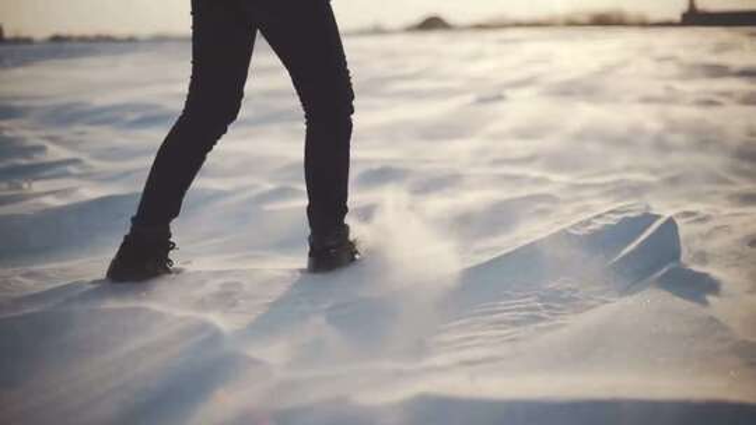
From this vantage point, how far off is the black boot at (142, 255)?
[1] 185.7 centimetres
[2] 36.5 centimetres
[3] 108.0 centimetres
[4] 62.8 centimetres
1
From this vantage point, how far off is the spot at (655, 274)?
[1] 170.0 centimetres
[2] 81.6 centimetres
1
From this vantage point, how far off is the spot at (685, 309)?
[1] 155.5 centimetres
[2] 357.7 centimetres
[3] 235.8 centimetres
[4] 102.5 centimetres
1
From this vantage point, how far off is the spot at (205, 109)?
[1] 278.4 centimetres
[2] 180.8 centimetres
2
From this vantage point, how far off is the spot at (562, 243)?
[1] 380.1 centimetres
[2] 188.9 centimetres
2
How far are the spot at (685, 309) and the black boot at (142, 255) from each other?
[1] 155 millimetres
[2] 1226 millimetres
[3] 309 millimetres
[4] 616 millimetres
2
